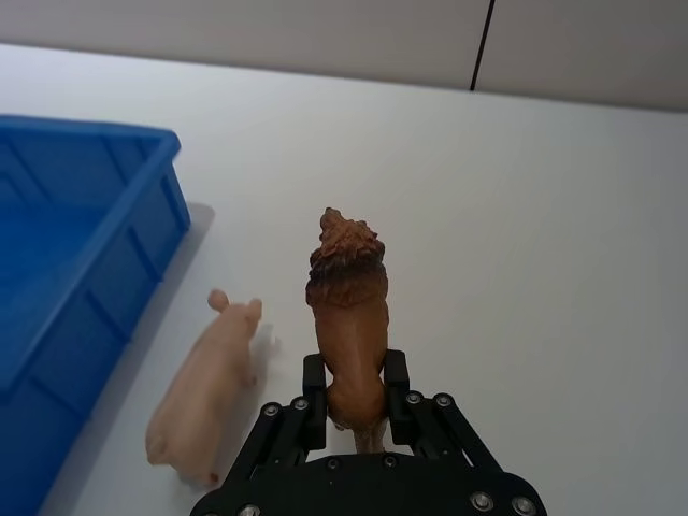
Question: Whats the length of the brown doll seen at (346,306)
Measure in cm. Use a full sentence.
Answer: The real-world length of the brown doll seen at (346,306) comes to approximately 8.0 cm.

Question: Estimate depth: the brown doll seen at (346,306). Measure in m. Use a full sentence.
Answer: The camera is separated from the brown doll seen at (346,306) by 0.165 m.

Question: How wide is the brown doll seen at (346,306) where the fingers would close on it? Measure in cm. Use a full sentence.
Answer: For the brown doll seen at (346,306), the width is 2.9 cm.

